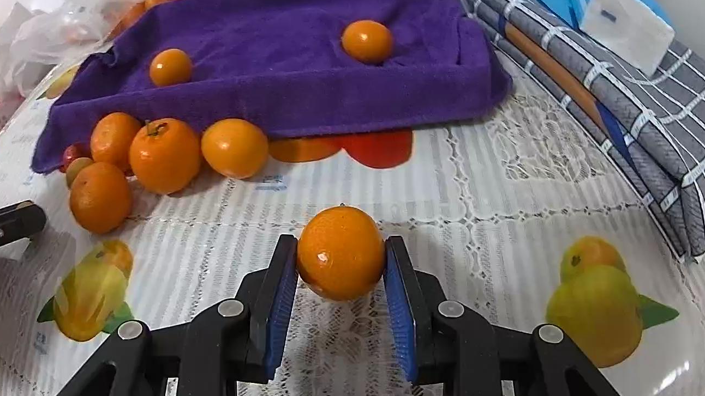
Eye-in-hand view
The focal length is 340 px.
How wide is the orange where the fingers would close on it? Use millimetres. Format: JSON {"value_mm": 29}
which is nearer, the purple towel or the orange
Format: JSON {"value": "orange"}
